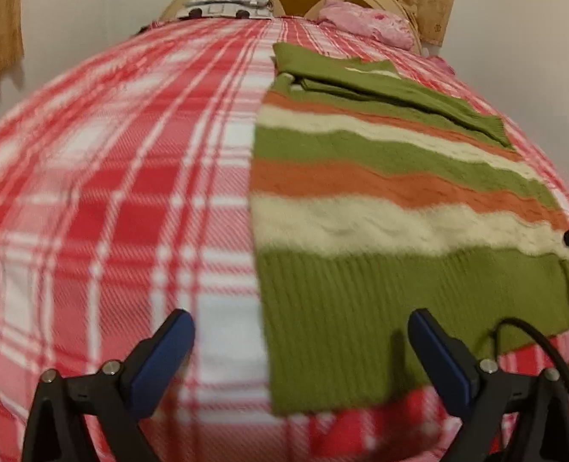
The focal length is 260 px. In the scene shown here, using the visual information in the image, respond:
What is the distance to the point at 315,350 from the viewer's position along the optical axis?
0.360 ft

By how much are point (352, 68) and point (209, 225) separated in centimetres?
44.1

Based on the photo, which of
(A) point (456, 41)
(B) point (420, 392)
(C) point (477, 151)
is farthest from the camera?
(A) point (456, 41)

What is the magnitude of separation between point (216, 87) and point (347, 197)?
236 mm

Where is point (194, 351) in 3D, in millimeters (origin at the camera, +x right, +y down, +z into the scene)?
(-43, 56, 108)

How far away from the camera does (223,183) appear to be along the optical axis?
0.547 ft

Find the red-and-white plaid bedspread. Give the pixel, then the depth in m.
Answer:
(93, 210), 0.143 m

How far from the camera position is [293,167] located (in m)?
0.177

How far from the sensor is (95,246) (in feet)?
0.420

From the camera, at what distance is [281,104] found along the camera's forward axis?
24.4 centimetres

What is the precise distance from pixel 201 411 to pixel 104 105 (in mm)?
344

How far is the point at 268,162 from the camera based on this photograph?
7.02 inches

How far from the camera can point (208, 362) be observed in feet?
0.348

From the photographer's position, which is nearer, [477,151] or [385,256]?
[385,256]

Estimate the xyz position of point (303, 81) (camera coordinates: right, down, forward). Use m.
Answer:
(0.021, -0.191, 0.294)

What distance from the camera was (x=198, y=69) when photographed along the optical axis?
34.0 centimetres

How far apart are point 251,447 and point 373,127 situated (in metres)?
0.272

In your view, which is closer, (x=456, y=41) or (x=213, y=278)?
(x=213, y=278)
